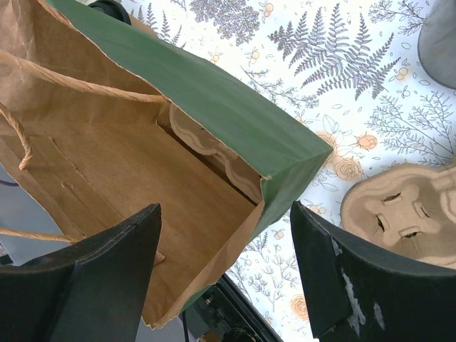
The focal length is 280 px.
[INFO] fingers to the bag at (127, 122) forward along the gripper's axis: 18.5 cm
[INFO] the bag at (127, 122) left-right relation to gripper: left
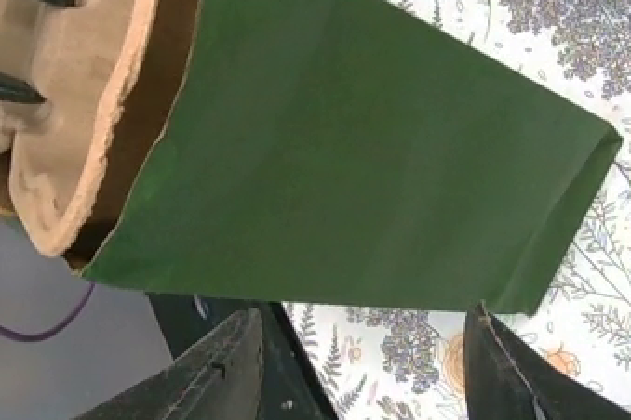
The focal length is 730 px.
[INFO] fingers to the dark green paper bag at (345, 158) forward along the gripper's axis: 9.1 cm
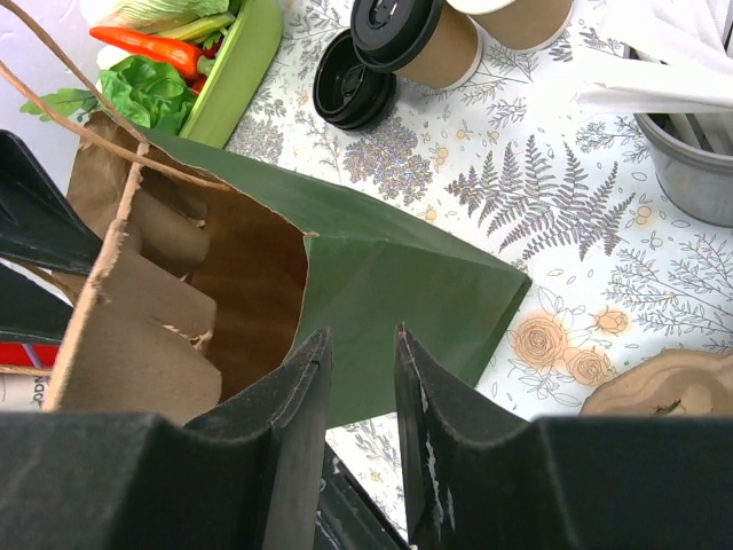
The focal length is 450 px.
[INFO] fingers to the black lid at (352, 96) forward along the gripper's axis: 32.7 cm
